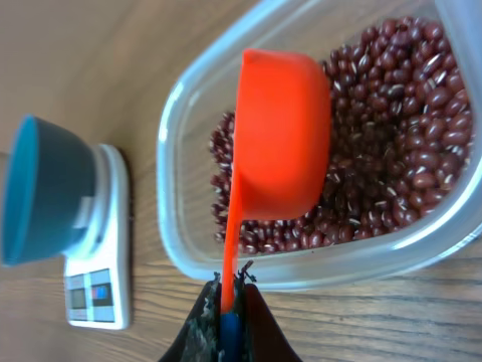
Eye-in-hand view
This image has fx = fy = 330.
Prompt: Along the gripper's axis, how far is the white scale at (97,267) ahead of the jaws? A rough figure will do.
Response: 22 centimeters forward.

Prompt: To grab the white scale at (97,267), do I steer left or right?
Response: Pretty sure it's left.

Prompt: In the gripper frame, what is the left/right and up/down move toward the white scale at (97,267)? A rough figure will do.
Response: It's 16 centimeters left and 17 centimeters down in the gripper's frame.

